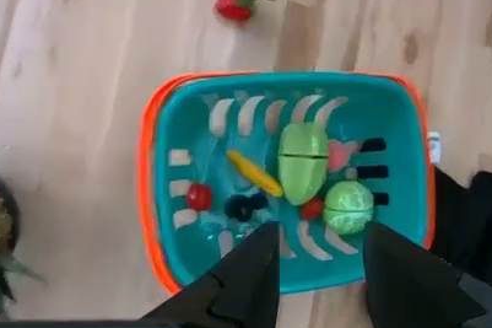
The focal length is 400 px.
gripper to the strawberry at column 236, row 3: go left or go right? Left
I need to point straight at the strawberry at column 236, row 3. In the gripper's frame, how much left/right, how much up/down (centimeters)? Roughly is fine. 6 cm to the left; 8 cm up
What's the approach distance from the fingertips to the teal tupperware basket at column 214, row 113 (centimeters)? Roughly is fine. ~27 cm
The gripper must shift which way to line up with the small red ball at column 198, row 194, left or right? Left
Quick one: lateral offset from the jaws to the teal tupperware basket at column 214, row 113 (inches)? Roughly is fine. 3 in to the left
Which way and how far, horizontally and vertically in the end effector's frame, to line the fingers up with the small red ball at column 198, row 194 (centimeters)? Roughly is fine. 9 cm to the left; 8 cm down
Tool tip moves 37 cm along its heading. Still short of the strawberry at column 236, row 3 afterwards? Nope
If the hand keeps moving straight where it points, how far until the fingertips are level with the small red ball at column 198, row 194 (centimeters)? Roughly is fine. ~23 cm
